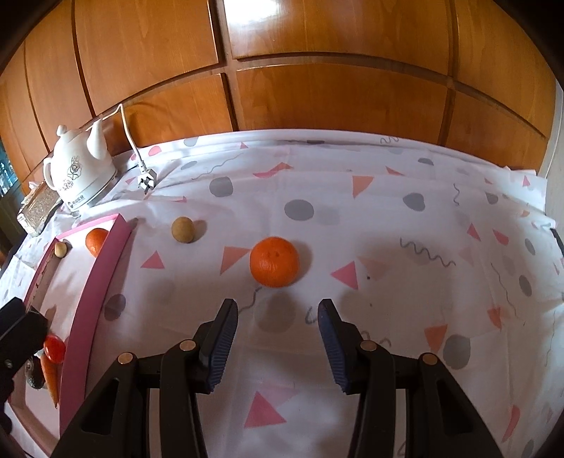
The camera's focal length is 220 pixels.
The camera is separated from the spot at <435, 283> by 15.6 centimetres.
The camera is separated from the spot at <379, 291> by 16.2 centimetres.
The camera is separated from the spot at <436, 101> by 23.2 centimetres.
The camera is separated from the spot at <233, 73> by 27.8 centimetres.
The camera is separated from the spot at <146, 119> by 34.2 centimetres.
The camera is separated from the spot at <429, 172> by 25.4 centimetres.
